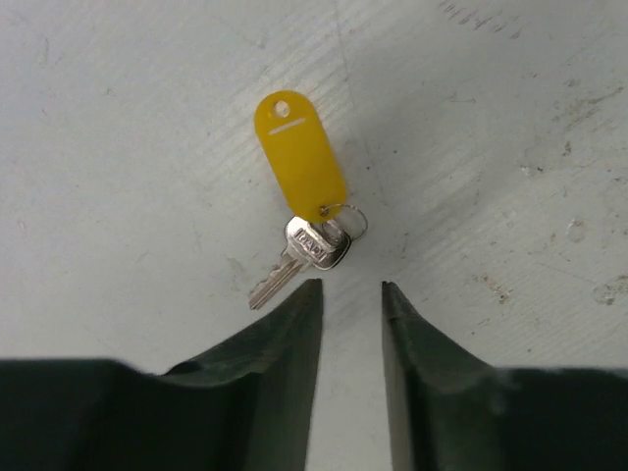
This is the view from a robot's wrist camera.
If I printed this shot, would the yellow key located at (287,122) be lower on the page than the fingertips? No.
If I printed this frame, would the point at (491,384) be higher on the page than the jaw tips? No.
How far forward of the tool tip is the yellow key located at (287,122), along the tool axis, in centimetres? The remaining forward travel before the fingers are even with the yellow key located at (287,122) is 4.7 cm.
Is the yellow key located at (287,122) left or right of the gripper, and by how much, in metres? The arm's lateral step to align the jaws with the yellow key located at (287,122) is 0.024 m to the left.
